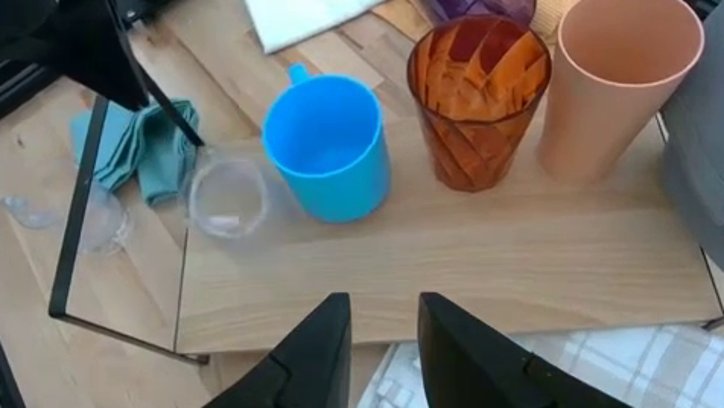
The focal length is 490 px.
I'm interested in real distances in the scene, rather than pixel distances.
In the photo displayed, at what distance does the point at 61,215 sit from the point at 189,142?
18.5 cm

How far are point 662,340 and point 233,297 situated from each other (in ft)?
1.065

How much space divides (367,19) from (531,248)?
33.3 centimetres

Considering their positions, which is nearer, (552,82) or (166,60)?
(552,82)

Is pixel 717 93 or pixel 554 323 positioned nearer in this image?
pixel 717 93

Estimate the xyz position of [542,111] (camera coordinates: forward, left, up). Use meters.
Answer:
(0.438, -0.156, 0.079)

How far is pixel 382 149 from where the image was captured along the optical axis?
355mm

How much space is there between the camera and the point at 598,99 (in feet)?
0.981

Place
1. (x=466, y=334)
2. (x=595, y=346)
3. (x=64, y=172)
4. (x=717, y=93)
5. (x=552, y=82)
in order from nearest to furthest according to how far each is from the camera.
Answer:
(x=466, y=334) → (x=717, y=93) → (x=552, y=82) → (x=595, y=346) → (x=64, y=172)

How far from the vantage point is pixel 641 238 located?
0.376 meters

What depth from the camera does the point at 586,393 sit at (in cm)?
6.4

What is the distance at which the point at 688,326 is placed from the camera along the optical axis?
0.352 metres

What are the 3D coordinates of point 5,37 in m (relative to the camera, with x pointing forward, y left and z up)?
(0.177, 0.130, 0.061)

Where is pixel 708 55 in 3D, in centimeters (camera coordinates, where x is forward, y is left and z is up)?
(29.6, -20.0, 8.5)

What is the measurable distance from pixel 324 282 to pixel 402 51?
0.281 metres

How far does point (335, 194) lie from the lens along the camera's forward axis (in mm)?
360

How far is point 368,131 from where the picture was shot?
0.396m

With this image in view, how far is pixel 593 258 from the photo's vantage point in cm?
37.4

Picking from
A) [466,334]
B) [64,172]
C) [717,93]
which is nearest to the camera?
[466,334]

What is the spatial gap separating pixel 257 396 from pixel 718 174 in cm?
31.0

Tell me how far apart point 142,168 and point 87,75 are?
28.0 centimetres

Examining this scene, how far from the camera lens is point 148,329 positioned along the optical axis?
17.60 inches

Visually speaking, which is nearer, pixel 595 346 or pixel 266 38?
pixel 595 346
